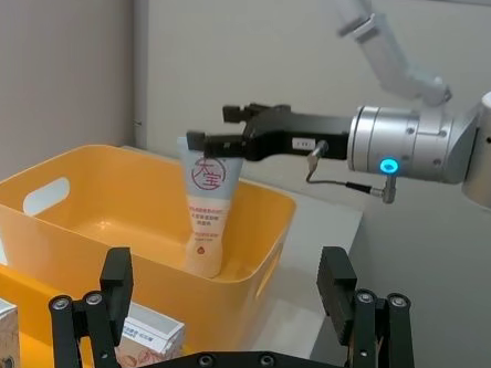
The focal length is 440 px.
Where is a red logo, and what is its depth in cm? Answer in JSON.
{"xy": [208, 174], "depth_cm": 47.4}
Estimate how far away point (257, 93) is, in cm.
69.4
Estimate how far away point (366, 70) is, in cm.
61.0
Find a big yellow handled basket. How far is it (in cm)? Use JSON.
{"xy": [93, 199], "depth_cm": 57.5}
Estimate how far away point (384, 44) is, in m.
0.323
